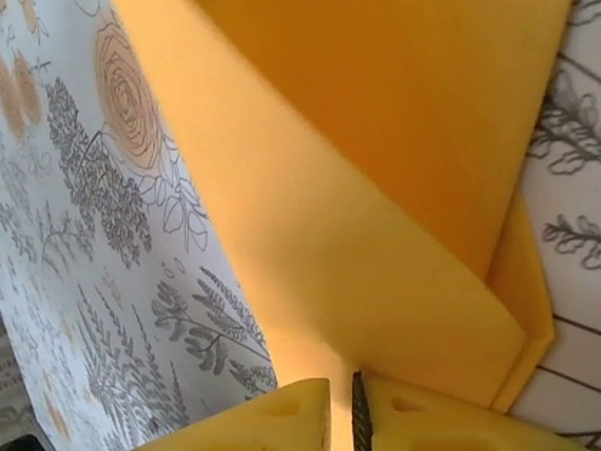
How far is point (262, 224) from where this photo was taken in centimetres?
8.8

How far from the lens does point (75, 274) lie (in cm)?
26.4

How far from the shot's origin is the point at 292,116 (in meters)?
0.074

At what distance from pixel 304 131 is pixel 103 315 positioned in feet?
0.639

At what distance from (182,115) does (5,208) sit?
1.052 ft

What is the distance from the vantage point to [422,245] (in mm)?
69

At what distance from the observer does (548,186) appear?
60mm

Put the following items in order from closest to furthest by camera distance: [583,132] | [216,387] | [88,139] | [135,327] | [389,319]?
[583,132]
[389,319]
[216,387]
[88,139]
[135,327]

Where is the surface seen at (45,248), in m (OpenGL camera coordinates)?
(-0.133, -0.012, -0.303)

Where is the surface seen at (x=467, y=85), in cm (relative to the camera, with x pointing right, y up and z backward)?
(1.8, 1.5, -5.9)

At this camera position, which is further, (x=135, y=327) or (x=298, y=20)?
(x=135, y=327)

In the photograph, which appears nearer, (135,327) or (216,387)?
(216,387)

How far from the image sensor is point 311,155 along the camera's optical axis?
0.246ft

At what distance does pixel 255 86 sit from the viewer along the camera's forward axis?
77 mm

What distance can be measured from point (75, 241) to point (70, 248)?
1.4 cm

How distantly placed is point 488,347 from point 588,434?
0.050 feet

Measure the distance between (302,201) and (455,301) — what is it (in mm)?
25

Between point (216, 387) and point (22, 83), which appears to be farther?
point (22, 83)

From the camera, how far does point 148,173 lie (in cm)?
15.3

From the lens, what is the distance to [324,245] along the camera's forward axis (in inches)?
3.18

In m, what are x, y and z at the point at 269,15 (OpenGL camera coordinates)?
(-0.004, 0.028, -0.072)

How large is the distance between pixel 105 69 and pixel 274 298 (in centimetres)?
9.5

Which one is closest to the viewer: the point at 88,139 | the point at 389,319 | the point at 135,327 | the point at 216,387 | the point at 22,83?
the point at 389,319
